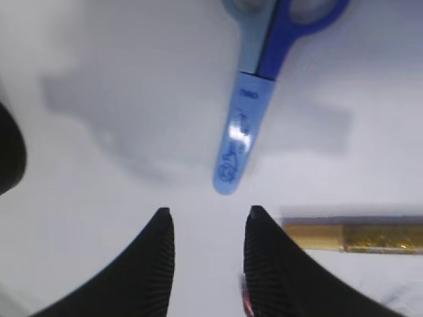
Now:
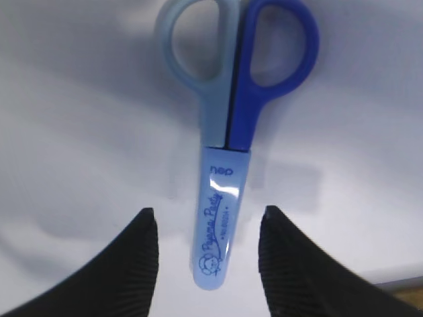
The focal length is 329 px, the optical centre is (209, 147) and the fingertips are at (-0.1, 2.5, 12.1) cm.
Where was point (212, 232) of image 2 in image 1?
[232, 146]
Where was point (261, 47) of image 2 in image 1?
out of view
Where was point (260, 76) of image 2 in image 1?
[298, 15]
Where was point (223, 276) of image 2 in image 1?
[236, 185]
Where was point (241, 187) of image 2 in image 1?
[263, 111]
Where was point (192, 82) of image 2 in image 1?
[239, 16]
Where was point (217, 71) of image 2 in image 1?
[261, 7]
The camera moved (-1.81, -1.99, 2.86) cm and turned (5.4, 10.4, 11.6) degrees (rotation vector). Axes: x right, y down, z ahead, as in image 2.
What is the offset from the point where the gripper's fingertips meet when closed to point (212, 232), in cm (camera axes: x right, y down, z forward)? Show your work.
Match in image 1: (232, 146)
Lens distortion: small
With the camera's turn undone = (232, 146) rotated by (-5.4, -10.4, -11.6) degrees = (175, 178)
Disparity in y = 178 − 232 = -54 px
Pixels from centre = 178 − 147 = 31 px
Depth = (focal length × move down − pixels from centre × move ahead) / disparity = (329 × (-1.99) − 31 × 2.86) / (-54) = (-654.71 − 88.66) / (-54) = -743.37 / (-54) = 13.8 cm
Right of the camera = (x − centre x) × depth / focal length = (212 − 209) × 13.8 / 329 = 0.1 cm
Down from the camera = (y − centre y) × depth / focal length = (232 − 147) × 13.8 / 329 = 3.6 cm
Offset = (right, down, depth) − fingertips = (0.1, 3.6, 13.8) − (-0.1, 2.5, 12.1) = (0.2, 1.1, 1.7) cm
Between the fingers? maybe
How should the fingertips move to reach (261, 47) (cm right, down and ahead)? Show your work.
Match in image 1: out of view, so can't triangulate
Depth by eye ≈ 11.4 cm
Right of the camera = (x − centre x) × depth / focal length = (261 − 209) × 11.4 / 329 = 1.8 cm
Down from the camera = (y − centre y) × depth / focal length = (47 − 147) × 11.4 / 329 = -3.5 cm
Offset = (right, down, depth) − fingertips = (1.8, -3.5, 11.4) − (-0.1, 2.5, 12.1) = (1.9, -6.0, -0.7) cm
Between the fingers? no
